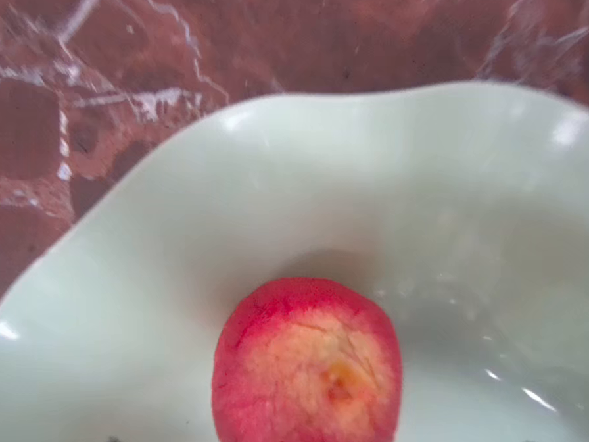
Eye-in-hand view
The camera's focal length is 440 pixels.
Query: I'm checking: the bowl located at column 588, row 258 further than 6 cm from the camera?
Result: yes
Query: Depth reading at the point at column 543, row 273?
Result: ~11.8 cm
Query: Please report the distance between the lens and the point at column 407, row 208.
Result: ~12.1 cm
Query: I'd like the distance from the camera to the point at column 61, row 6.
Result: ~20.0 cm
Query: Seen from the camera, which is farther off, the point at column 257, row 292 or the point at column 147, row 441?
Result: the point at column 147, row 441
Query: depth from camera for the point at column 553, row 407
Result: ~13.5 cm
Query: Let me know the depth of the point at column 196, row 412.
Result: ~15.4 cm
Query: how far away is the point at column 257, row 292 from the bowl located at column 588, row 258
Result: ~8.6 cm
